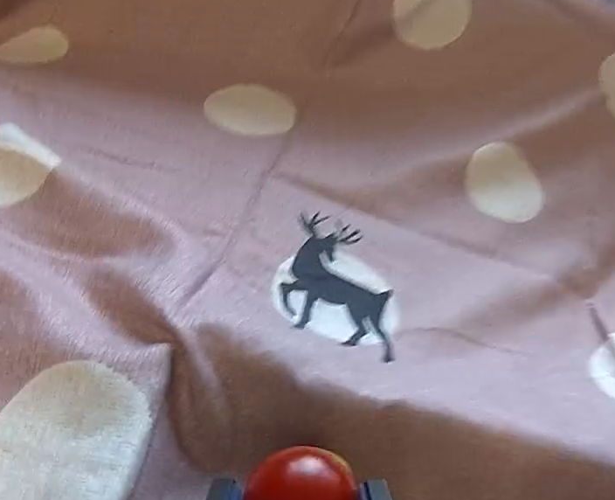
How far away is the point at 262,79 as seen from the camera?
413mm

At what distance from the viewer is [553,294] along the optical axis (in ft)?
1.09

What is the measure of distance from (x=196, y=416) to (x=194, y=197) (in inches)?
5.79

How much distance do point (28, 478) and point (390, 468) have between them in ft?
0.44

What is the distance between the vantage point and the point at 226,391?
0.609 ft

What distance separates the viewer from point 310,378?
0.19 meters

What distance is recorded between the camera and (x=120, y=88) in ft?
1.21

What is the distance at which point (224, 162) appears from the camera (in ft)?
1.09

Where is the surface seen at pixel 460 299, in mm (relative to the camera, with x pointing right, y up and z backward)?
(88, -26, -299)

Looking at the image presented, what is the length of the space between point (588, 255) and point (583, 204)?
0.05m

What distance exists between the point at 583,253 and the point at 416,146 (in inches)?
5.84

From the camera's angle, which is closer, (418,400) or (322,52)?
(418,400)

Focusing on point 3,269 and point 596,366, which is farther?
point 596,366

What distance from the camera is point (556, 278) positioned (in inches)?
13.52

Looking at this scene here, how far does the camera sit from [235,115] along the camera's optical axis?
377 mm

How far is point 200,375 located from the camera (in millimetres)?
180

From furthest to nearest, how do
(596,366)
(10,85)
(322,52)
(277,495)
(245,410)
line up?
(322,52) > (10,85) > (596,366) > (245,410) > (277,495)

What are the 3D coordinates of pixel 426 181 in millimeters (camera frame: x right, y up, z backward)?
(81, 49, -364)

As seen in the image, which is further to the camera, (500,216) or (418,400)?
(500,216)

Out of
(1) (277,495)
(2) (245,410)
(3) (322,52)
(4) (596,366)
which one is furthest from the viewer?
(3) (322,52)

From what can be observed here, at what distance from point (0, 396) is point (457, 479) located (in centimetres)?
18.1

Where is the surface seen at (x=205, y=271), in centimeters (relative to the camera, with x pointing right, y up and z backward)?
(-4.4, -0.9, -23.0)

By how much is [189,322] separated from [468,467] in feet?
0.41
